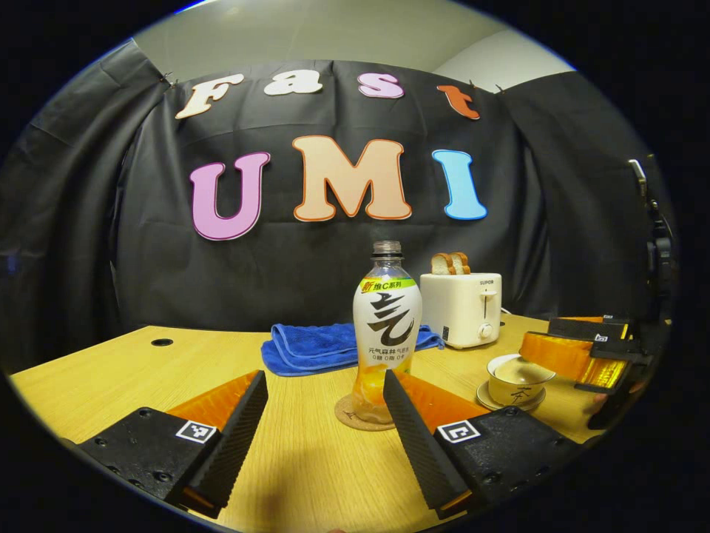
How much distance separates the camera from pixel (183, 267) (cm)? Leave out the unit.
60.3
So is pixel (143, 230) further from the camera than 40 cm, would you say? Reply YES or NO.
YES
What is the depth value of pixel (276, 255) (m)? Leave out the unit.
0.659
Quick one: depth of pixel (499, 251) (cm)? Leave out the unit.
75.5
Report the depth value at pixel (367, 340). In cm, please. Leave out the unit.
19.3
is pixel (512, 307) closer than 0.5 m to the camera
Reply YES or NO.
NO
